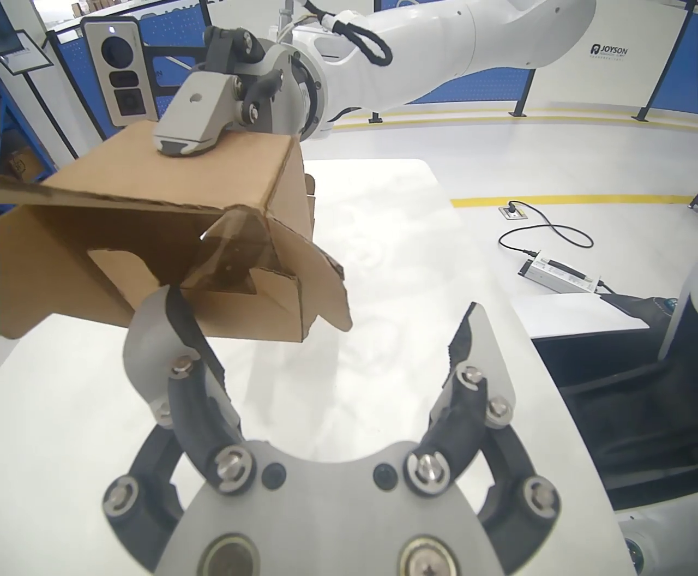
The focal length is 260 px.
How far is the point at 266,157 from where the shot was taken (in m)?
0.11

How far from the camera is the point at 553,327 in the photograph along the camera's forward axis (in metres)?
0.53

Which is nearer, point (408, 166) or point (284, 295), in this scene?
point (284, 295)

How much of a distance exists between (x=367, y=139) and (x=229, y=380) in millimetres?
2634

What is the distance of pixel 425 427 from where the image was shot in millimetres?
215

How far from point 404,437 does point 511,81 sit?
3640mm

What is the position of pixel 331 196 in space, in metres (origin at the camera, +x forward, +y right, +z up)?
(0.487, -0.002, 0.180)

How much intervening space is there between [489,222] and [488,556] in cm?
166.3

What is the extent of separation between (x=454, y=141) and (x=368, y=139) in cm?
76.0

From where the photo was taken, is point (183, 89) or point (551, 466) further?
point (551, 466)

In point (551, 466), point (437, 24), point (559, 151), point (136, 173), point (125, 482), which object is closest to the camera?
point (125, 482)

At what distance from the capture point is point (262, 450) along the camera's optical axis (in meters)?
0.06

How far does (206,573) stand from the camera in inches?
1.68

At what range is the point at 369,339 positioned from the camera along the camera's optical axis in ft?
0.91

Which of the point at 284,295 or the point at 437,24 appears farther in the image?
the point at 437,24

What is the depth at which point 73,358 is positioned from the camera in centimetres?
27.1

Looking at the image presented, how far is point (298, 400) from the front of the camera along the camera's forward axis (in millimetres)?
236

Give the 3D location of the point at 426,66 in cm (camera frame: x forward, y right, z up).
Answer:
(24.8, 9.3, 22.5)

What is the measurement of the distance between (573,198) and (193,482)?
2.20 meters

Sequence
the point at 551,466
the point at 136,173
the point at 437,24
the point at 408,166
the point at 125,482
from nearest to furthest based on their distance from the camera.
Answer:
the point at 125,482 → the point at 136,173 → the point at 551,466 → the point at 437,24 → the point at 408,166

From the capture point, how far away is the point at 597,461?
0.45 metres

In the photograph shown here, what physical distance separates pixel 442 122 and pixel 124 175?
3280mm

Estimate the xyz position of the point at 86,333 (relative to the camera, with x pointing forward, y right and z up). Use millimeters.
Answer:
(294, -292, -48)
